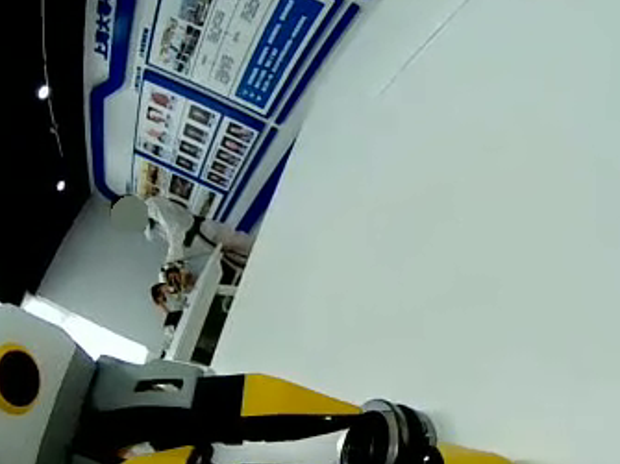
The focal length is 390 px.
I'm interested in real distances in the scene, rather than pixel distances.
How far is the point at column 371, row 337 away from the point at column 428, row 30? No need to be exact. about 34 centimeters
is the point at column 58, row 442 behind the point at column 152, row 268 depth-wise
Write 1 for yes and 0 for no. 0
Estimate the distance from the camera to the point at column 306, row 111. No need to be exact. about 268 centimeters
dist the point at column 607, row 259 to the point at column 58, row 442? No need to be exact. about 21 centimeters
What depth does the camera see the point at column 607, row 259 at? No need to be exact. about 9 centimeters
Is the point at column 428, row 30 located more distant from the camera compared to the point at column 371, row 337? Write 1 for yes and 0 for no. 1
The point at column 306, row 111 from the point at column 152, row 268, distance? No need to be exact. about 257 centimeters
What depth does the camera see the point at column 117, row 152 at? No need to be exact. about 347 centimeters
